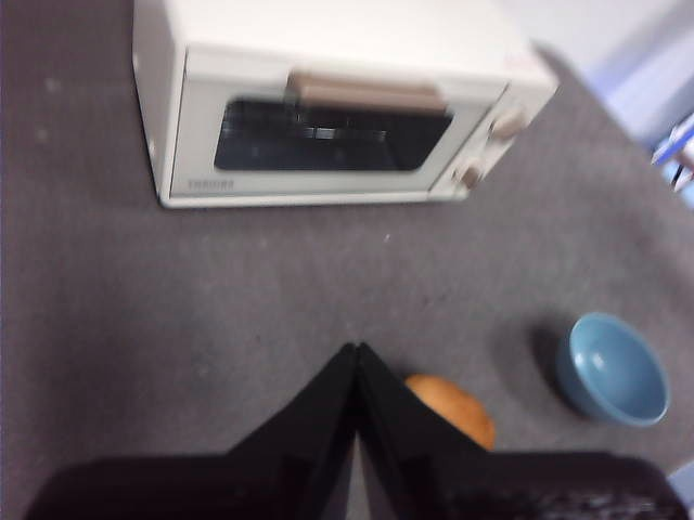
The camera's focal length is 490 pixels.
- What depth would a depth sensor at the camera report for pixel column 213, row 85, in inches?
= 14.2
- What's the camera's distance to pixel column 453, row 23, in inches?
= 18.9
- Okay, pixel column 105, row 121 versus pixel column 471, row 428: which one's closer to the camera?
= pixel column 471, row 428
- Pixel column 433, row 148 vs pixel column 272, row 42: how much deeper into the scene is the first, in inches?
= 6.6
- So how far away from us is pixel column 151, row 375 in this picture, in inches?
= 15.4
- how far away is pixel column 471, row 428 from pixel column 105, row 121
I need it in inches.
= 18.4
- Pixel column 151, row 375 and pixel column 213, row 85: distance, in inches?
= 9.0
